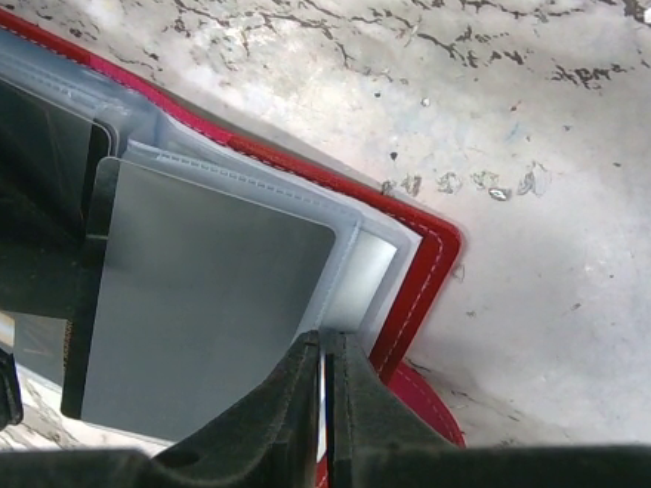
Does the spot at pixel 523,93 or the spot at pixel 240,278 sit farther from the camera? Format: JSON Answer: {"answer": "spot at pixel 240,278"}
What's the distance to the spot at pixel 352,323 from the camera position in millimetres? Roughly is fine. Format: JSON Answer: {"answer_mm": 145}
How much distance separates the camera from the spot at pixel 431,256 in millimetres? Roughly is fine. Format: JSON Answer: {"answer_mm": 135}
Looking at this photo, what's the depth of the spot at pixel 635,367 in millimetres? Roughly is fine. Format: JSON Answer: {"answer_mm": 130}
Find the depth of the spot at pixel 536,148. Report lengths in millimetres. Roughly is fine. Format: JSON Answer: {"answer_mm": 118}
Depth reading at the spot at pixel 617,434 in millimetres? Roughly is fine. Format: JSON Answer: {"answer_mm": 138}
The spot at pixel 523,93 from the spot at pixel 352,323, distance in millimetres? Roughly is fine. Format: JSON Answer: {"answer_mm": 67}
